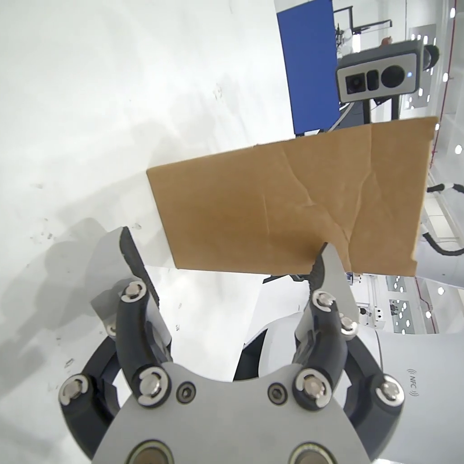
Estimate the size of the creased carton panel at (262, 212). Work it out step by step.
Actual size ≈ 15.7 cm
Edge pixels: (162, 222), (424, 196)
Apparent size = √((424 - 162)² + (222 - 196)²) = 263 px
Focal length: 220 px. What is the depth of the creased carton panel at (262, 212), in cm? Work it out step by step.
Depth = focal length · actual size / apparent size = 220 · 15.7 / 263 = 13.1 cm
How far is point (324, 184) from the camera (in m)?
0.11
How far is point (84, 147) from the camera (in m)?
0.11
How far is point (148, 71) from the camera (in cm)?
14.6
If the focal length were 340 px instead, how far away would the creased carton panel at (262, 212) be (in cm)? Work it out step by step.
Depth = focal length · actual size / apparent size = 340 · 15.7 / 263 = 20.3 cm
